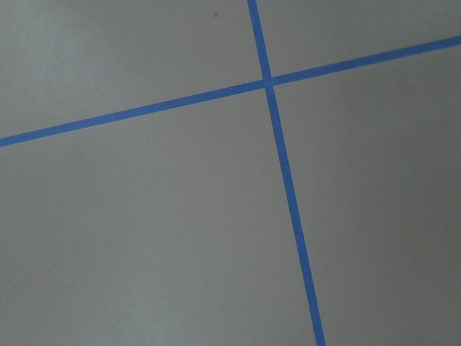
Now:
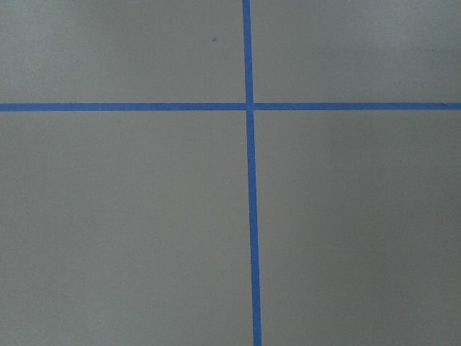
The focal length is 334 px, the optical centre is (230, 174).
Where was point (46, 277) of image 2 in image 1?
[97, 296]
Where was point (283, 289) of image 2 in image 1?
[339, 277]
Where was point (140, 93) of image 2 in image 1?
[148, 93]
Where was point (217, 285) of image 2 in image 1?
[266, 281]
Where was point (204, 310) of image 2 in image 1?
[257, 309]
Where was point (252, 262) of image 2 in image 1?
[300, 252]
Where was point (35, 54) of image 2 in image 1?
[39, 76]
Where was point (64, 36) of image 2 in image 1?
[62, 50]
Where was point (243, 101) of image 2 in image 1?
[260, 77]
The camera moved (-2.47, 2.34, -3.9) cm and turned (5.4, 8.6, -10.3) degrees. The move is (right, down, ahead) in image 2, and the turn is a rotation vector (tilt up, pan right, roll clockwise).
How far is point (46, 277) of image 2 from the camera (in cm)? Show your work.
In image 1: (97, 296)
Lens distortion: small
Corrected for the turn = (97, 296) rotated by (-5.4, -8.6, 10.3) degrees = (2, 311)
Disparity in x = 2 - 46 = -44 px
Pixels from centre = 2 - 230 = -228 px
Depth = (focal length * move right - pixels from centre * move ahead) / disparity = (334 * (-2.47) - (-228) * (-3.9)) / (-44) = (-824.98 - 889.2) / (-44) = -1714.18 / (-44) = 39.0 cm
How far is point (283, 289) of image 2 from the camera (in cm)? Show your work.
In image 1: (339, 277)
Lens distortion: small
Corrected for the turn = (339, 277) rotated by (-5.4, -8.6, 10.3) degrees = (266, 322)
Disparity in y = 322 - 289 = 33 px
Pixels from centre = 322 - 174 = 148 px
Depth = (focal length * move down - pixels from centre * move ahead) / disparity = (334 * 2.34 - 148 * (-3.9)) / 33 = (781.56 - (-577.2)) / 33 = 1358.76 / 33 = 41.2 cm
